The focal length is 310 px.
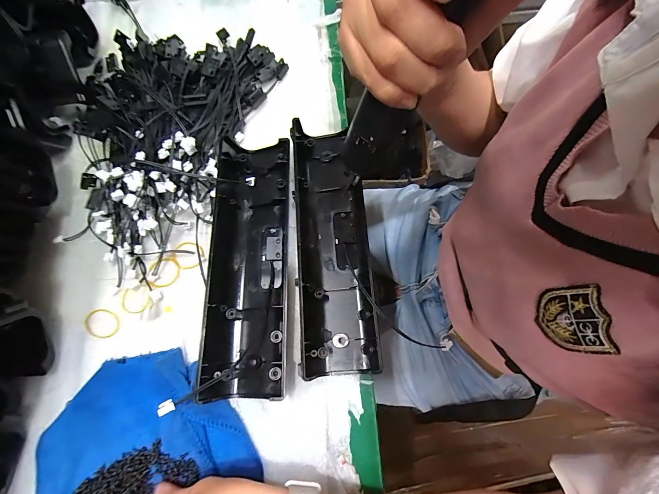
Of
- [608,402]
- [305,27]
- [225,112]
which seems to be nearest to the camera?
[608,402]

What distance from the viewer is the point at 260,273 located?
11.63 inches

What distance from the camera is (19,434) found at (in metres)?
0.257

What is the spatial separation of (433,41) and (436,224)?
1.110ft

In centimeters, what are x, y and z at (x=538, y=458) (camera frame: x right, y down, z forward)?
(35.5, 35.9, 51.9)

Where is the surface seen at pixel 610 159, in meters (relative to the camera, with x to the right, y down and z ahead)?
(0.163, -0.051, 0.177)

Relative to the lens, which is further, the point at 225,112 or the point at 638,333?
the point at 225,112

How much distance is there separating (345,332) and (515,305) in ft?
0.463

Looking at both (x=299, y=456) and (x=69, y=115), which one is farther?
(x=69, y=115)

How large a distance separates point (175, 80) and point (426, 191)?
1.349 ft

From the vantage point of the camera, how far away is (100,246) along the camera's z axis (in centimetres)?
30.9

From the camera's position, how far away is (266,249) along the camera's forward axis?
0.993ft

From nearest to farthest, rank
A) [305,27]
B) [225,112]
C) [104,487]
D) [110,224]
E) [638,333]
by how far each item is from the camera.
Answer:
[638,333], [104,487], [110,224], [225,112], [305,27]

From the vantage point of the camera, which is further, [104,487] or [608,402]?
[104,487]

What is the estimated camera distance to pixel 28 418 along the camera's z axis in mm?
262

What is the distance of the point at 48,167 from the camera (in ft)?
1.016

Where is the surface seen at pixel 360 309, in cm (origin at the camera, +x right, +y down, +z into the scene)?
(2.9, 5.8, 28.3)

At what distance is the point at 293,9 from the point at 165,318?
0.416 metres

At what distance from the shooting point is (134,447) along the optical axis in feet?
0.825

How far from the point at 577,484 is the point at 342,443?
166mm

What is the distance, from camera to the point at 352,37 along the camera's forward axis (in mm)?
170

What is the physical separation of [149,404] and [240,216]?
7.28 inches

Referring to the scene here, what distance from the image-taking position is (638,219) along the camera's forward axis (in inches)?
6.15
